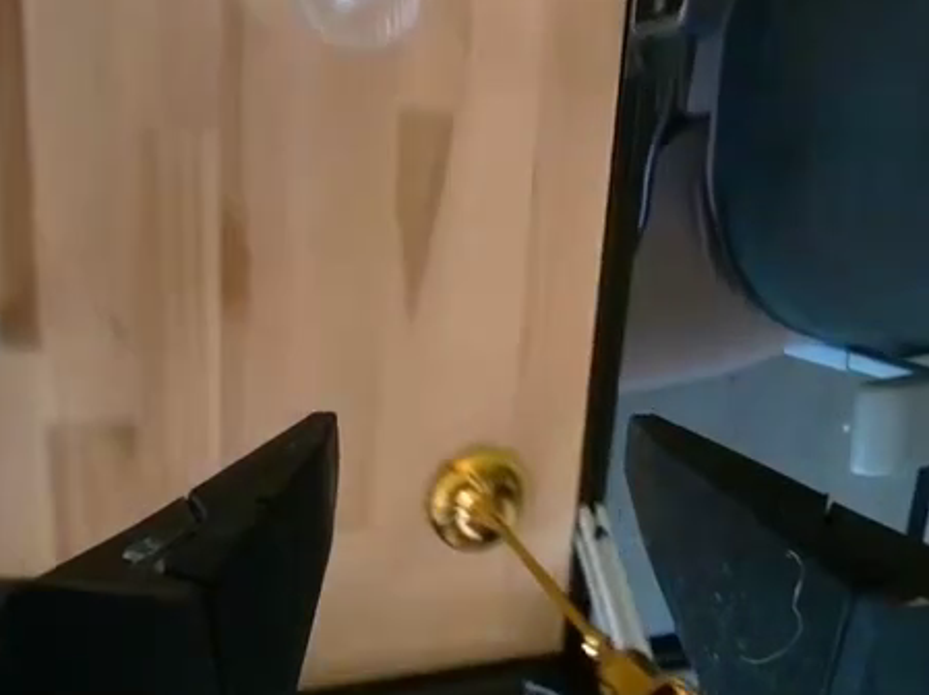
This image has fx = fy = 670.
Operator: I need the approach-axis distance from the fingertips to the brass holder at (478,499).
A. 26 centimetres
B. 15 centimetres
Robot: A
Operator: How should the TCP move vertically in its camera image, up or down, to point straight at the brass holder at (478,499)?
A. up
B. down
Robot: B
